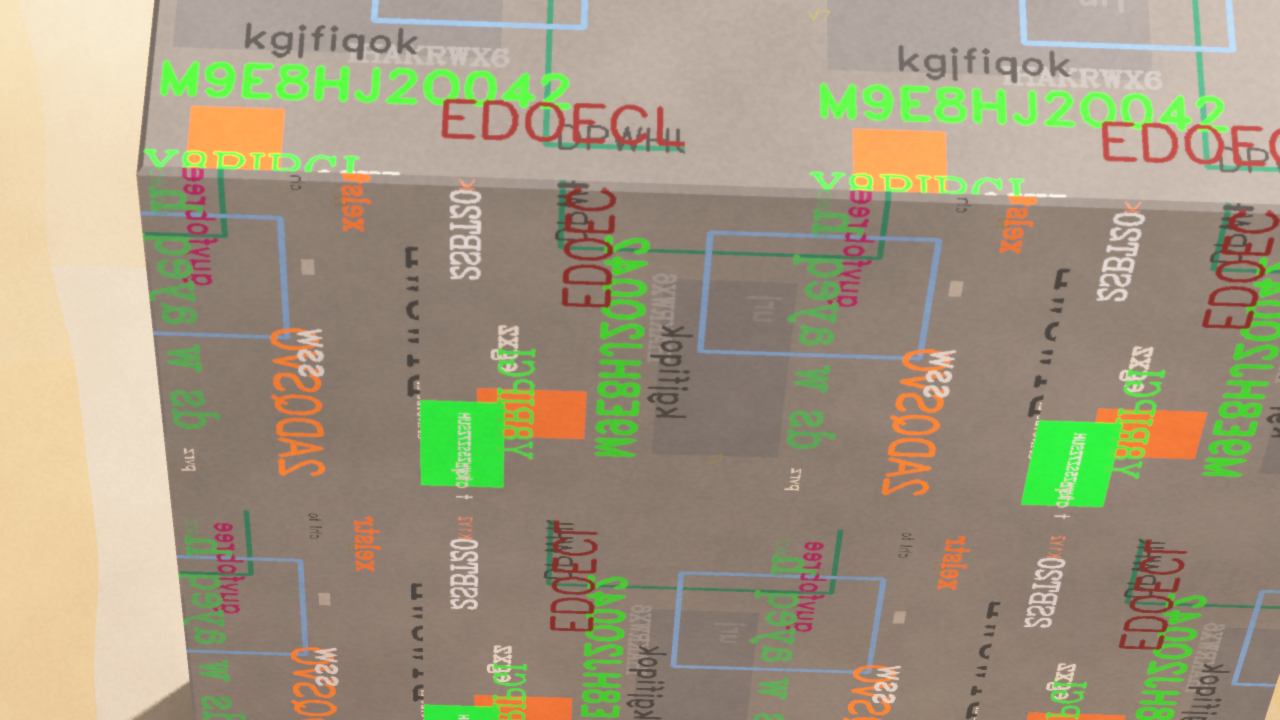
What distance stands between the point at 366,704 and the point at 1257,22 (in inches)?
6.59

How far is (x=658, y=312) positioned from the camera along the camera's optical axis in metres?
0.513

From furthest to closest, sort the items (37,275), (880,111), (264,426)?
1. (37,275)
2. (264,426)
3. (880,111)

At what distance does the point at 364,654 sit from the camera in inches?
22.97

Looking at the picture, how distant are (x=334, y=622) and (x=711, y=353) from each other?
0.084 metres

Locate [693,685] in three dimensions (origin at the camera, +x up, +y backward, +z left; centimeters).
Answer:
(-4.5, -58.9, -0.7)

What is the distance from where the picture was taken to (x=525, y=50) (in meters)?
0.503

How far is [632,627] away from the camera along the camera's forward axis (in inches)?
22.68

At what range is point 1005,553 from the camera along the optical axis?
21.99 inches

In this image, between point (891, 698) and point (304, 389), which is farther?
point (891, 698)

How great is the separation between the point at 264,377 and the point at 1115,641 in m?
0.128

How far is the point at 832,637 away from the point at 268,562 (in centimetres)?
7.8

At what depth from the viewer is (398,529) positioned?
0.556 m

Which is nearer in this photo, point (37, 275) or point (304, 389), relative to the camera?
point (304, 389)

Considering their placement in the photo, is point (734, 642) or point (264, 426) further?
point (734, 642)

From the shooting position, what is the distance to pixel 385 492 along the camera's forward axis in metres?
0.548

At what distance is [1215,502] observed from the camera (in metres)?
0.547

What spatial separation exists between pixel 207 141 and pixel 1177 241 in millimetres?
115

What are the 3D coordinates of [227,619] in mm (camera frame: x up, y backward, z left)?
(-35, -576, 56)

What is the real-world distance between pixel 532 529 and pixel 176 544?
1.87 inches

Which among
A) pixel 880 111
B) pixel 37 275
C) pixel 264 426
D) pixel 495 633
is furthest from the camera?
pixel 37 275

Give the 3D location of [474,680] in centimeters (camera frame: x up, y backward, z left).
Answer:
(-4.5, -58.9, 2.3)

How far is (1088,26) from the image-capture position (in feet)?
1.667
